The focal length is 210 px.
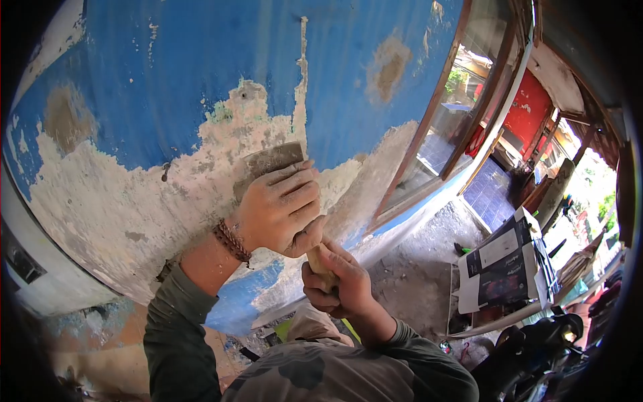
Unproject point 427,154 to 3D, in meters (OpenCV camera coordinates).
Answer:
(1.713, -0.620, 2.830)

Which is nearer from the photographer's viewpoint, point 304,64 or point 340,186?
point 304,64

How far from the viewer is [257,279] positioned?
1.589 ft

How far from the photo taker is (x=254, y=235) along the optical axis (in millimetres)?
216

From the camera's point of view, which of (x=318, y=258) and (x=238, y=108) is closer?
(x=238, y=108)

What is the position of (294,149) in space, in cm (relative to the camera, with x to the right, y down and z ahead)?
(-2.7, -5.4, 24.8)

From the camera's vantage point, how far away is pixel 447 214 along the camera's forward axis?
193.6cm

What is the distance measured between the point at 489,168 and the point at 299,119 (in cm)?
416.8

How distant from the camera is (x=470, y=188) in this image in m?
2.303

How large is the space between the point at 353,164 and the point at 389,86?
5.88 inches

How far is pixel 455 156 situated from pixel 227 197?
1059 mm

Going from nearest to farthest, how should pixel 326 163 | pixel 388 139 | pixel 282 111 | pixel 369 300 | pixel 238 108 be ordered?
pixel 238 108 < pixel 282 111 < pixel 369 300 < pixel 326 163 < pixel 388 139

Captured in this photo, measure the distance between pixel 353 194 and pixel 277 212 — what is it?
0.917ft

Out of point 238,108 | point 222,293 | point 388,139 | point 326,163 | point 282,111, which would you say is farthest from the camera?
point 222,293

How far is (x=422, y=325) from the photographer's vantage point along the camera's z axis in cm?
114.3

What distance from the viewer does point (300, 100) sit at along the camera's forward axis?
0.211 meters

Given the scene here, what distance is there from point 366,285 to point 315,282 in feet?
0.197

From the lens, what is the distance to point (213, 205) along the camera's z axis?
0.240 meters

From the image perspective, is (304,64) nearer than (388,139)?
Yes

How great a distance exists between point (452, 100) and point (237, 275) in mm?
5606

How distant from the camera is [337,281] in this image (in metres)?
0.239

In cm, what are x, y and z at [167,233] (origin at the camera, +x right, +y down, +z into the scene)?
(-19.5, 5.1, 21.5)

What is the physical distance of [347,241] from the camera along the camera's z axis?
66.2 cm
